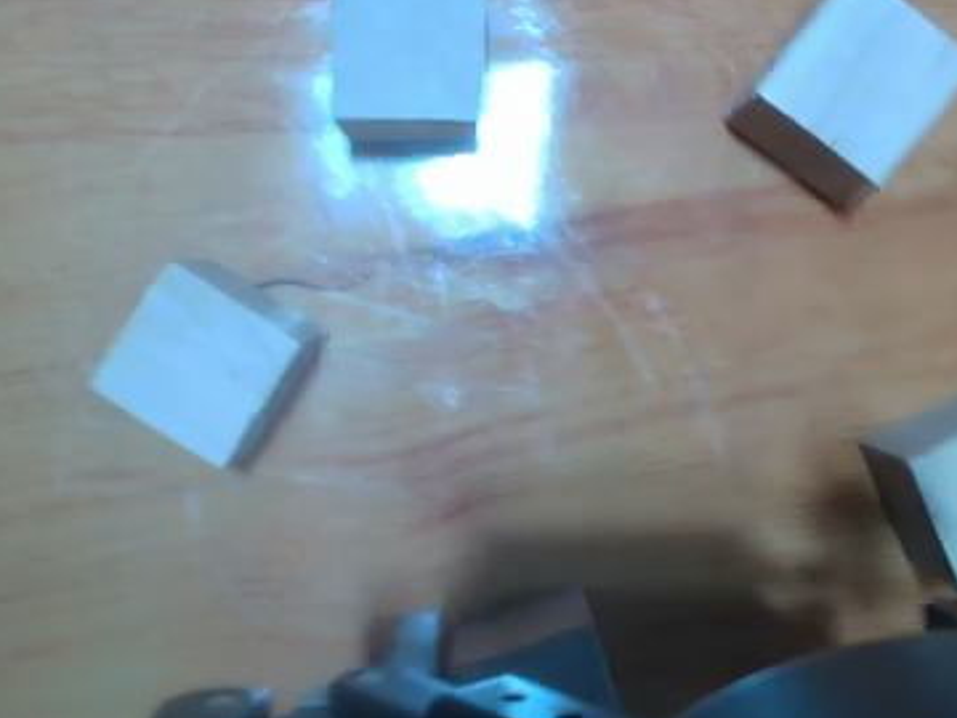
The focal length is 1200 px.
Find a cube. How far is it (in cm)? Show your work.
Position in the image: (865, 81)
Edge pixels: (788, 172), (918, 13)
Size in the image = √((918 - 788)² + (172 - 13)²) = 205 px
True size ≈ 6.5 cm
Depth = focal length × true size / size in the image = 1200 × 6.5 / 205 = 38.0 cm
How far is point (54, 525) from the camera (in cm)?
42.9
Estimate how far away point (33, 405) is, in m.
0.428
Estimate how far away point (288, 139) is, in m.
0.426
